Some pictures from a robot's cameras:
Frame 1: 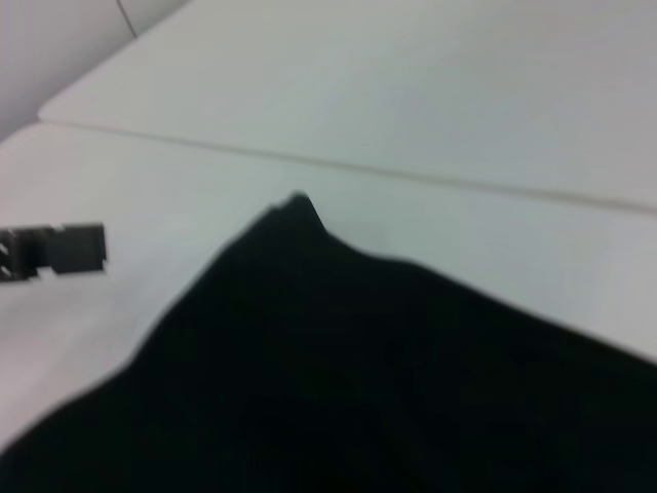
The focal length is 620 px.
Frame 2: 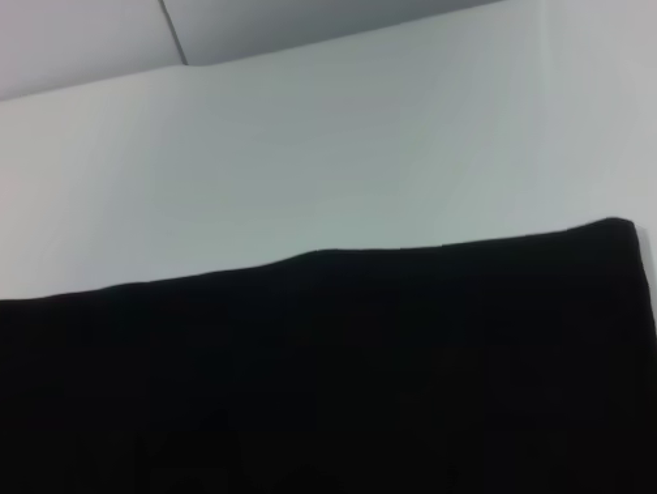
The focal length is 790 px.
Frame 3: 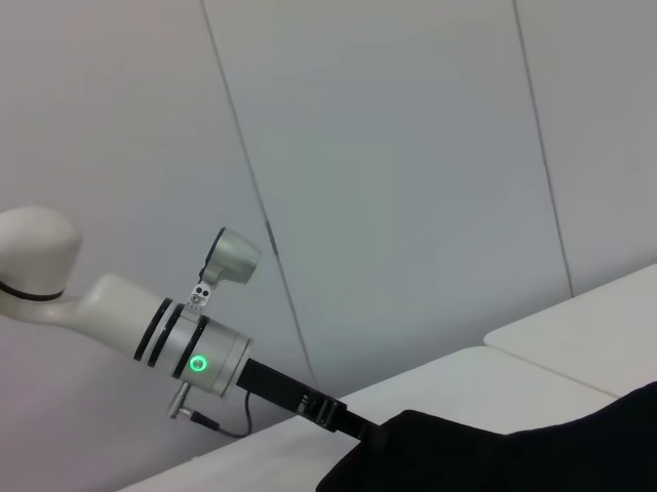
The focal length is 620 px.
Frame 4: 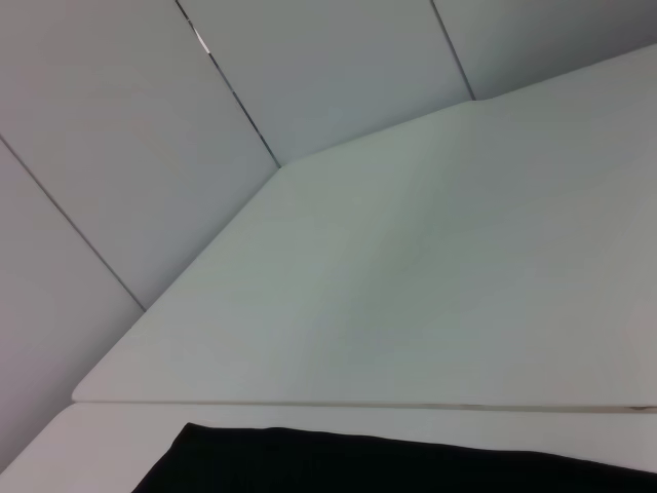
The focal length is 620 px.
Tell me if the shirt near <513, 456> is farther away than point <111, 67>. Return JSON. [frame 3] {"estimate": false}
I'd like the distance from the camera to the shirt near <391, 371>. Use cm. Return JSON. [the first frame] {"estimate_cm": 28.1}
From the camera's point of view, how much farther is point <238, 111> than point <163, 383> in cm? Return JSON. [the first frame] {"estimate_cm": 22.4}
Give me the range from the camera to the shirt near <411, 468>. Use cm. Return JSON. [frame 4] {"estimate_cm": 42.1}
